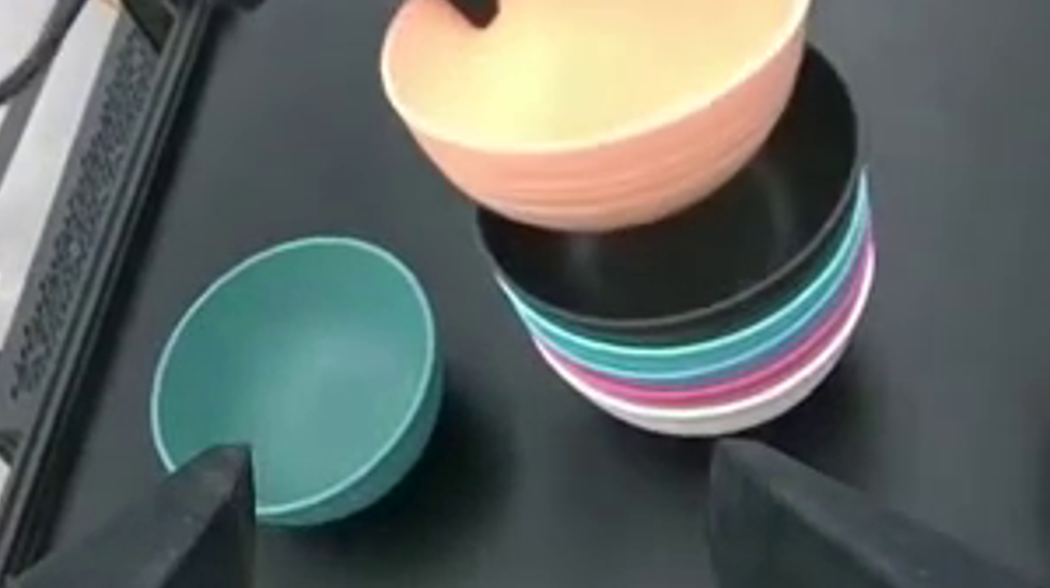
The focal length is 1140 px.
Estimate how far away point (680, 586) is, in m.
0.497
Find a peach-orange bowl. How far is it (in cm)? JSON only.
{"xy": [649, 1], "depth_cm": 42.8}
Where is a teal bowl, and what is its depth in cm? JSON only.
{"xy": [299, 376], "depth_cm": 60.6}
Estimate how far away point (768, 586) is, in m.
0.093
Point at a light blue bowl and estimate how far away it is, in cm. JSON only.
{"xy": [673, 365], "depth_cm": 42.1}
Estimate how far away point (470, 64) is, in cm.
44.2
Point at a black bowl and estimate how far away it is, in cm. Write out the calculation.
Position in the image: (680, 278)
Opposite edges: (532, 306), (857, 149)
Span in the image = sqrt((857 - 532)^2 + (306 - 149)^2) = 361 px
True span: about 13.0 cm
Depth = focal length * true span / span in the image = 1140 * 13.0 / 361 = 41.1 cm
